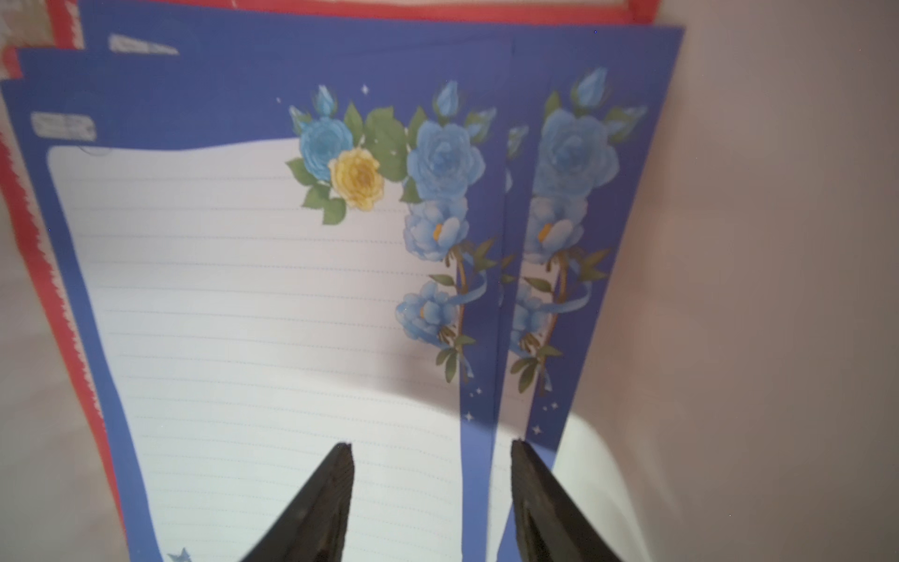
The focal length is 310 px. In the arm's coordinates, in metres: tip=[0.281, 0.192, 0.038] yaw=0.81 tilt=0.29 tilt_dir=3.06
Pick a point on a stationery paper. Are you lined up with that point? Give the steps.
Stationery paper: at (263, 342)
Where the gripper would land: (449, 404)
Offset right in the picture ≈ -0.072 m
Offset up in the picture ≈ 0.019 m
Picture right, in the arm's axes = (cos(yaw), sin(yaw)) = (cos(0.81), sin(0.81)) = (0.689, 0.724)
Picture up, in the arm's axes = (-sin(yaw), cos(yaw)) = (-0.724, 0.689)
Move = offset right * picture right + offset up * picture up = -0.072 * (0.689, 0.724) + 0.019 * (-0.724, 0.689) = (-0.063, -0.039) m
New position = tip + move = (0.281, 0.192) + (-0.063, -0.039) = (0.218, 0.153) m
Length of the move = sqrt((-0.063)^2 + (-0.039)^2) = 0.074 m
Lined up (within 0.02 m)? 0.074 >= 0.02, so no
